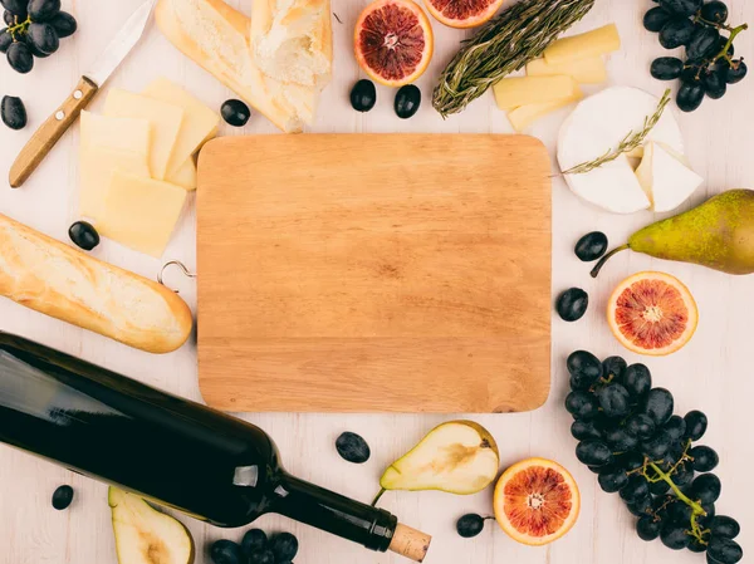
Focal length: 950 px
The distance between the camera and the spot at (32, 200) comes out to 30.4 in.
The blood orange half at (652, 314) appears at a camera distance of 29.4 in.
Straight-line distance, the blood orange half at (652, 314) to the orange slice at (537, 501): 6.8 in.
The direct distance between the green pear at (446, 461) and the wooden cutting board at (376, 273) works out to 6.3 in.
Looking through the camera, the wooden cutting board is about 29.0 in away.
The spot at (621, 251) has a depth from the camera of 30.5 in.
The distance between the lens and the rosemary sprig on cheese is 29.2 in.
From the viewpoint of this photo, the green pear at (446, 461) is 29.7 in away.
